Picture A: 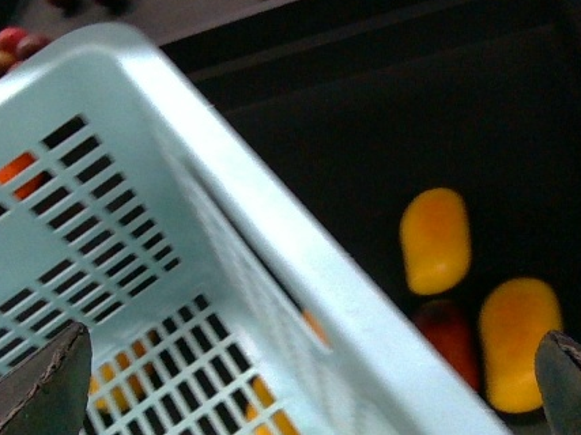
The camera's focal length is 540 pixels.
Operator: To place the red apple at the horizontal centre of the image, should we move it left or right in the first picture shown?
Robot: right
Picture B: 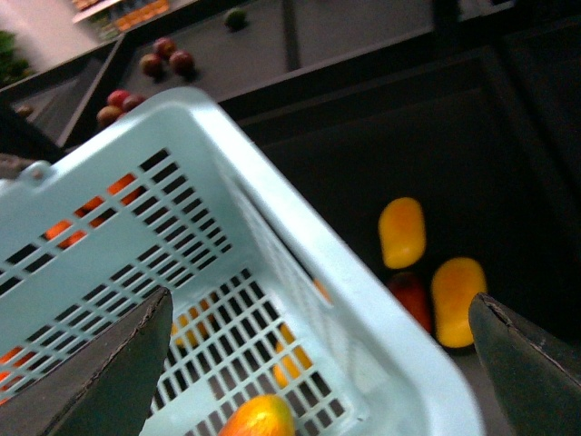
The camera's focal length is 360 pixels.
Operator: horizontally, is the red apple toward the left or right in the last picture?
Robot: left
